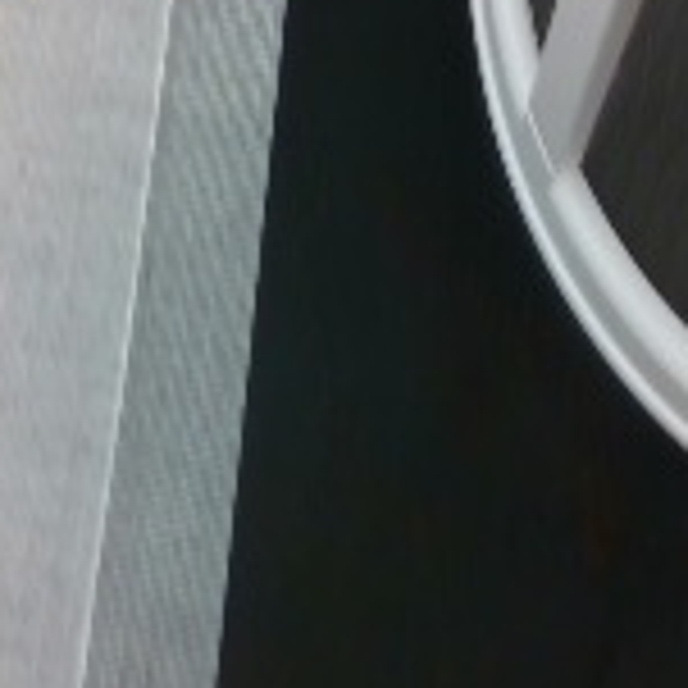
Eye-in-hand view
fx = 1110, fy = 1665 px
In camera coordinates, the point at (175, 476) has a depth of 14.8 in.
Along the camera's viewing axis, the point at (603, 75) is 13.1 in out.
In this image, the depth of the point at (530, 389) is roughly 15.3 in.
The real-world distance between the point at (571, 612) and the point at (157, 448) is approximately 5.7 in.
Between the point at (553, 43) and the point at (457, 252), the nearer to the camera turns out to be the point at (553, 43).
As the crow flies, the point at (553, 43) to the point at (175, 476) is 6.1 in.
